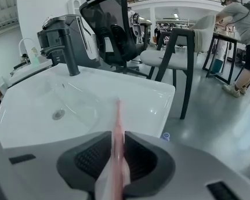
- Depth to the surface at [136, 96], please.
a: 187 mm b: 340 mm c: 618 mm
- a
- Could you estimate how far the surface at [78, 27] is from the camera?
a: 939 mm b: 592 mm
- a
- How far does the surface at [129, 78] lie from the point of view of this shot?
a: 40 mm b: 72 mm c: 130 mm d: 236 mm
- d
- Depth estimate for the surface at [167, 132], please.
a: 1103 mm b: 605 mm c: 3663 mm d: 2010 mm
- b
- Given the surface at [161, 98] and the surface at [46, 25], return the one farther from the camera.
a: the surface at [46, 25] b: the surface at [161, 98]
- a
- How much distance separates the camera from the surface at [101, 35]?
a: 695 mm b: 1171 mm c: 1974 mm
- a
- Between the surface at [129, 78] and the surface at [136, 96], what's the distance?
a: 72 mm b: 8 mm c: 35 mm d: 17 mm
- a
